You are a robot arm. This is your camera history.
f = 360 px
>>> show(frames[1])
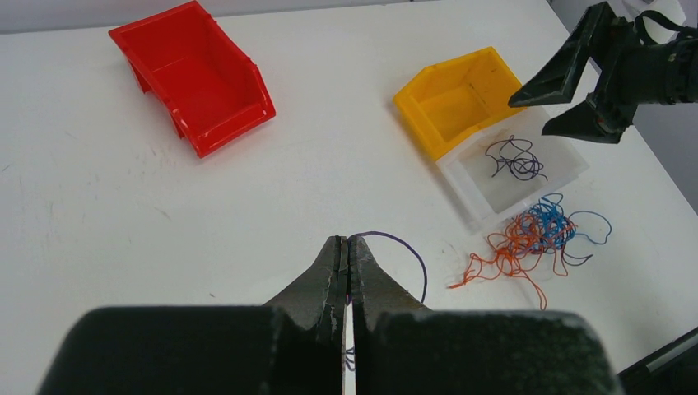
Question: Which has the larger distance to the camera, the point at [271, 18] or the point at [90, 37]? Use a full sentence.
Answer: Of the point at [271, 18] and the point at [90, 37], the more distant from the viewpoint is the point at [271, 18].

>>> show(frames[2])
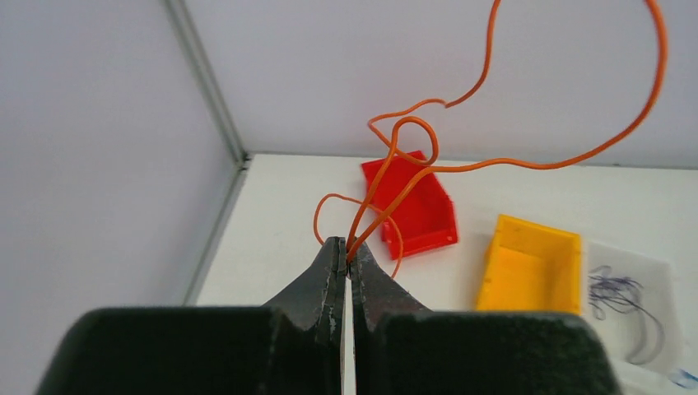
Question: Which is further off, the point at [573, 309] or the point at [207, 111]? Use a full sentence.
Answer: Depth comparison of the point at [573, 309] and the point at [207, 111]: the farther is the point at [207, 111].

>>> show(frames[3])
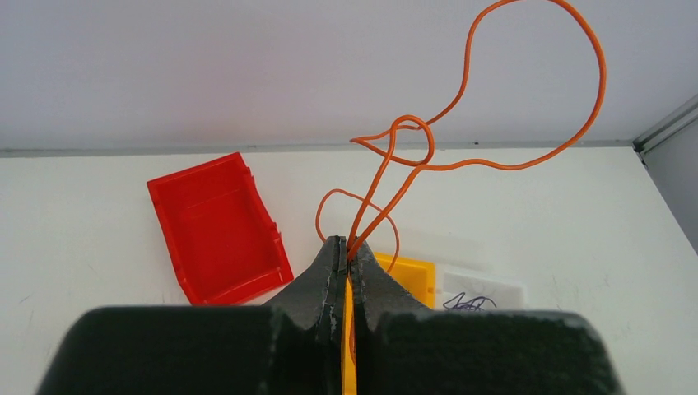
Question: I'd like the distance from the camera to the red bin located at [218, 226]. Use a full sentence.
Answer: The red bin located at [218, 226] has a depth from the camera of 50.2 cm.

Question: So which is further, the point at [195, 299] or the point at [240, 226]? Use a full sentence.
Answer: Between the point at [195, 299] and the point at [240, 226], the one lying at greater depth is the point at [240, 226].

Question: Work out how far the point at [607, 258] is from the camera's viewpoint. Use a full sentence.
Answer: The point at [607, 258] is at a depth of 56.0 cm.

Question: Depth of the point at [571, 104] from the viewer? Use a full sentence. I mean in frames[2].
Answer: The camera sees the point at [571, 104] at a depth of 63.7 cm.

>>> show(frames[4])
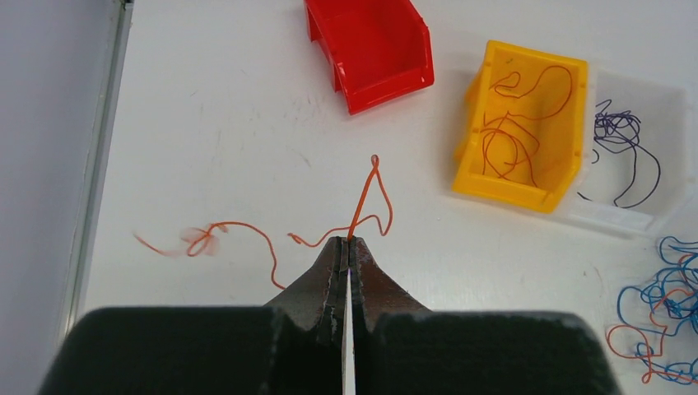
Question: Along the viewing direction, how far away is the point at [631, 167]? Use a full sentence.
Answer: The point at [631, 167] lies at roughly 45.8 cm from the camera.

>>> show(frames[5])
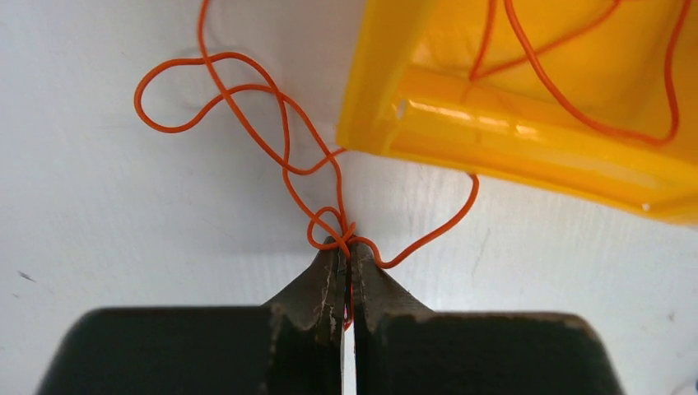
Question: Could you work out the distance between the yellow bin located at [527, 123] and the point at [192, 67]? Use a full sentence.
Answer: In the real scene, the yellow bin located at [527, 123] and the point at [192, 67] are separated by 10.7 cm, point to point.

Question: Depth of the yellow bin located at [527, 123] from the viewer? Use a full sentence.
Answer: The yellow bin located at [527, 123] is at a depth of 9.0 cm.

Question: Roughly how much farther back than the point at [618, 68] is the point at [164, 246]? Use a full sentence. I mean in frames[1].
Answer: Along the optical axis, the point at [164, 246] is offset behind the point at [618, 68] by 7.3 cm.

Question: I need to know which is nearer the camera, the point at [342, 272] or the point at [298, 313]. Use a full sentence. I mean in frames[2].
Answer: Comparing the point at [342, 272] and the point at [298, 313], the smaller distance from the camera belongs to the point at [298, 313].

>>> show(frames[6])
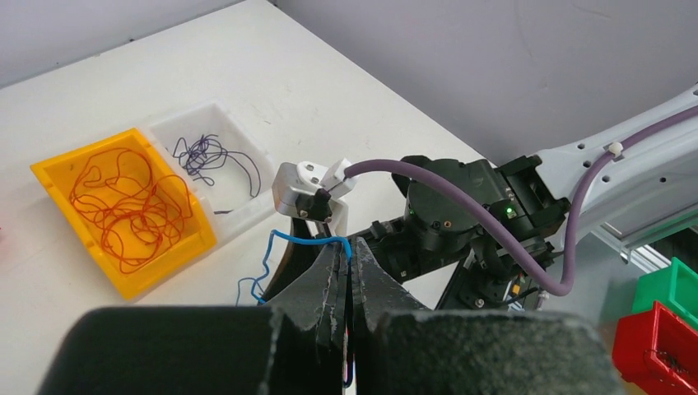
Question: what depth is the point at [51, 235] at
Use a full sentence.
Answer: The point at [51, 235] appears at a camera distance of 43.6 cm.

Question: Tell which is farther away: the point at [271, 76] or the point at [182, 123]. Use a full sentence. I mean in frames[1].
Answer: Between the point at [182, 123] and the point at [271, 76], the one that lies farther from the camera is the point at [271, 76].

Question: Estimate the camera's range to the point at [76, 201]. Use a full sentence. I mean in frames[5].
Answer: The distance from the camera to the point at [76, 201] is 13.9 cm.

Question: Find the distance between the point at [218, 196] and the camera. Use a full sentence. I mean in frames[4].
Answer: From the lens, the point at [218, 196] is about 45.1 cm away.

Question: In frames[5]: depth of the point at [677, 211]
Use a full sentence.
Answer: From the lens, the point at [677, 211] is about 10.0 cm away.

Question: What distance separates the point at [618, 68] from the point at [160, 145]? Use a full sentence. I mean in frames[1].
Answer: Going straight from the point at [618, 68] to the point at [160, 145] covers 53.4 cm.

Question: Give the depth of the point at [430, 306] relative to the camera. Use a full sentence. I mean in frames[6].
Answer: Along the camera's viewing axis, the point at [430, 306] is 53.8 cm out.

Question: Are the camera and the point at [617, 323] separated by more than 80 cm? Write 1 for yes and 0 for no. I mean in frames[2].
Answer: 0

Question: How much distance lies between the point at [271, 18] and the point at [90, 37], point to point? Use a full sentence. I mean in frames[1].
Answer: The point at [271, 18] and the point at [90, 37] sit about 26.7 cm from each other.

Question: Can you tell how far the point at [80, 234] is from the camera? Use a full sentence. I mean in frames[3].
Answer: In camera coordinates, the point at [80, 234] has a depth of 48.2 cm.

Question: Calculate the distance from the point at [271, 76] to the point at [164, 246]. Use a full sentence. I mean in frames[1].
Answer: Going straight from the point at [271, 76] to the point at [164, 246] covers 29.5 cm.

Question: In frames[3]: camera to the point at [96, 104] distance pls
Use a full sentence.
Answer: The range from the camera to the point at [96, 104] is 48.0 cm.

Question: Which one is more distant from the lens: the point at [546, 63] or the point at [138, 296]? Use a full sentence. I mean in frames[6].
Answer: When the point at [546, 63] and the point at [138, 296] are compared by camera distance, the farther is the point at [546, 63].

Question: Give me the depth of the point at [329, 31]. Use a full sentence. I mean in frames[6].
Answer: Seen from the camera, the point at [329, 31] lies at a depth of 85.3 cm.

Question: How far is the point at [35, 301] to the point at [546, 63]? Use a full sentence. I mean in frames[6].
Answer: The real-world distance between the point at [35, 301] and the point at [546, 63] is approximately 83.8 cm.

